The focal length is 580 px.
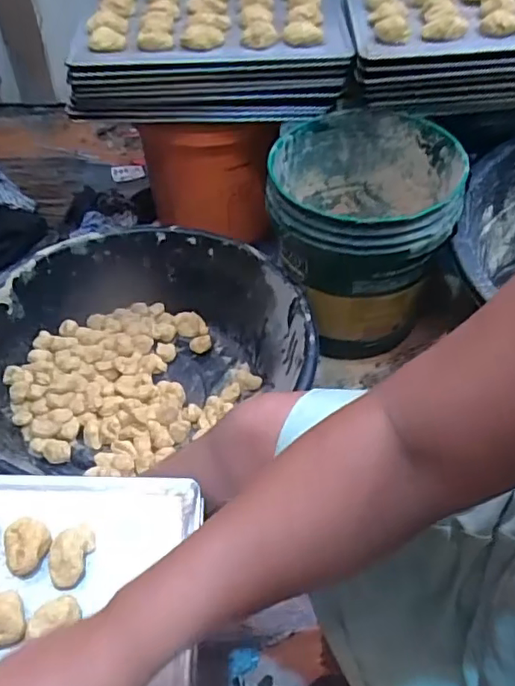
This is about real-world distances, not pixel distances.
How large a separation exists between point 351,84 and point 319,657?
2.720ft

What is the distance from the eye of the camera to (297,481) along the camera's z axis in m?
0.347

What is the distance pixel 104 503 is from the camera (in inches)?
19.01

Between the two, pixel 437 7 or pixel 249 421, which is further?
pixel 437 7

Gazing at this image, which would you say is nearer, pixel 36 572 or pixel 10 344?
pixel 36 572

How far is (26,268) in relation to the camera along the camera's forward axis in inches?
38.82

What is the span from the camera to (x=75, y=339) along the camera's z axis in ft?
3.370

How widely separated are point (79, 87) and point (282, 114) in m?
0.330

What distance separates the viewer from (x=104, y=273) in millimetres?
1052

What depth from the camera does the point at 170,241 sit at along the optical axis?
104.9cm

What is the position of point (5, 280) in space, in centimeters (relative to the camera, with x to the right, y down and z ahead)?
(-43.0, -10.6, 96.5)

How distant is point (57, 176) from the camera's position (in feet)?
4.631

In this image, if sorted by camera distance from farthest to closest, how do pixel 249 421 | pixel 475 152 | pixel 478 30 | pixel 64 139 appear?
pixel 64 139, pixel 475 152, pixel 478 30, pixel 249 421

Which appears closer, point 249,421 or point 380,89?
point 249,421

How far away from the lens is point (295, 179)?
995 millimetres

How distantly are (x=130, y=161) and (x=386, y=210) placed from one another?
0.737 metres

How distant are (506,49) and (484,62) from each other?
32mm

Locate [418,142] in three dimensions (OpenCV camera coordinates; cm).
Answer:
(25.3, -31.8, 95.0)

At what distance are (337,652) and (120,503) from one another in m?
0.242

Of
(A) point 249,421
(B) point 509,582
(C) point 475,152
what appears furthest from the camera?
(C) point 475,152

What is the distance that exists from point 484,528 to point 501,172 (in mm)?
746

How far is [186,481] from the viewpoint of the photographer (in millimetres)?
498

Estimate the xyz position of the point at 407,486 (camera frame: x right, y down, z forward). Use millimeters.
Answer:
(87, 84, 337)
